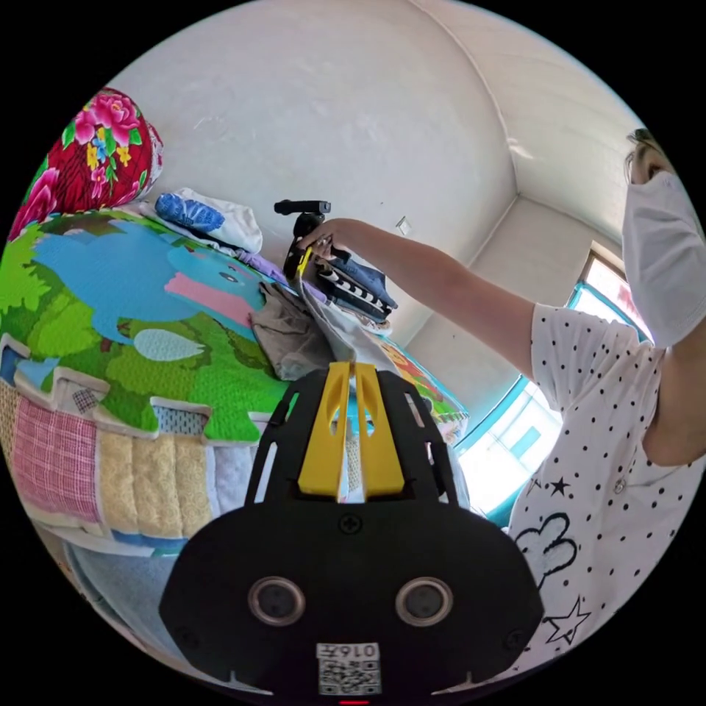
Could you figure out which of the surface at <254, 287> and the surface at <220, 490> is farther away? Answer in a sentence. Given the surface at <254, 287> and the surface at <220, 490>, the farther one from the lens is the surface at <254, 287>.
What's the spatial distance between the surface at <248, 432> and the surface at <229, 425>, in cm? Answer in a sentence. Going straight from the surface at <248, 432> to the surface at <229, 425> covers 1.8cm.
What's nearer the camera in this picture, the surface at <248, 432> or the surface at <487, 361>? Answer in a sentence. In this photo, of the surface at <248, 432> and the surface at <487, 361>, the one closer to the camera is the surface at <248, 432>.
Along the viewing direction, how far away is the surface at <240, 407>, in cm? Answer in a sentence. From where the picture was taken, the surface at <240, 407> is about 17.8cm away.
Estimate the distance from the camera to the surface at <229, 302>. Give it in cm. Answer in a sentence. The surface at <229, 302> appears at a camera distance of 32.7cm.
